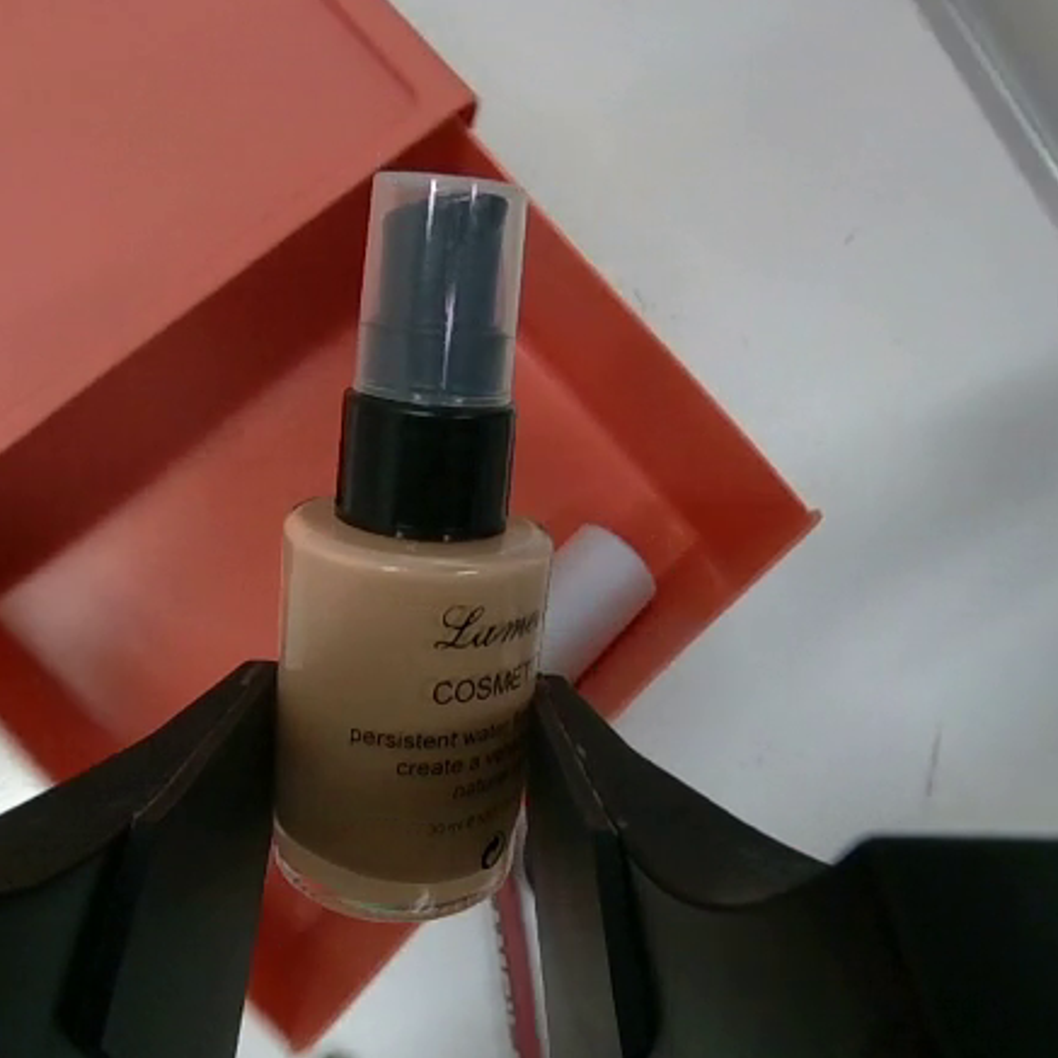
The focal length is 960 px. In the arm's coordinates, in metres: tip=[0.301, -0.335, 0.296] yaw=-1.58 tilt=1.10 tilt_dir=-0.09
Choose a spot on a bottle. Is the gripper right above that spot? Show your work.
Bottle: at (417, 577)
Where the gripper would land: (399, 688)
Error right in the image: about -0.002 m
Error up in the image: about 0.010 m
Image right, in the arm's axes = (cos(yaw), sin(yaw)) = (cos(-1.58), sin(-1.58)) = (-0.009, -1.000)
Image up, in the arm's axes = (-sin(yaw), cos(yaw)) = (1.000, -0.009)
Move = error right * image right + error up * image up = -0.002 * (-0.009, -1.000) + 0.010 * (1.000, -0.009) = (0.010, 0.002) m
Goal = tip + move = (0.301, -0.335) + (0.010, 0.002) = (0.311, -0.333) m
Length of the move = sqrt(0.010^2 + 0.002^2) = 0.010 m
Lined up (within 0.02 m)? 0.010 < 0.02, so yes
